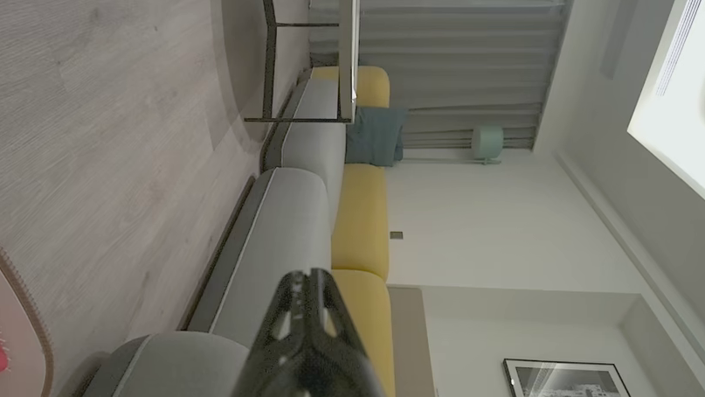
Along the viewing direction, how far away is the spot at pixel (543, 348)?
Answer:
264 centimeters
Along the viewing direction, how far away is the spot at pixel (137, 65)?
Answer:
92 centimeters
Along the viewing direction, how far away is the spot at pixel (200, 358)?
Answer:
71 centimeters
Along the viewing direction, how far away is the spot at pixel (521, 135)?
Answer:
442 centimeters
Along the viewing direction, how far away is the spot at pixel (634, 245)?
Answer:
315 centimeters
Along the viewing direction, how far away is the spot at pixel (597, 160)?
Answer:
398 centimeters
